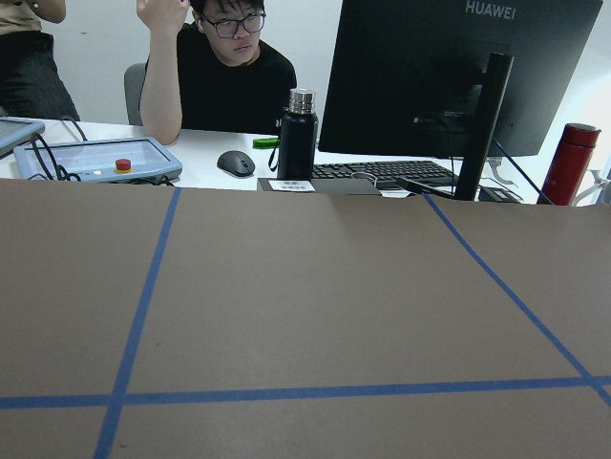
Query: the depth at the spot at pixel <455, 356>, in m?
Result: The depth is 0.398 metres.
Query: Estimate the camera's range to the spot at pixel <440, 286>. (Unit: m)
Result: About 0.499 metres from the camera.
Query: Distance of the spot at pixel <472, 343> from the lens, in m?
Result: Roughly 0.417 metres from the viewpoint.
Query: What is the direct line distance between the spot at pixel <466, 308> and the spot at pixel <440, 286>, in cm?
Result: About 4.1 centimetres, straight-line.
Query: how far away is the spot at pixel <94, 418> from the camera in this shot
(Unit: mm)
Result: 299 millimetres.
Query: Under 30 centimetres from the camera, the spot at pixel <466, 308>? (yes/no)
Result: No.
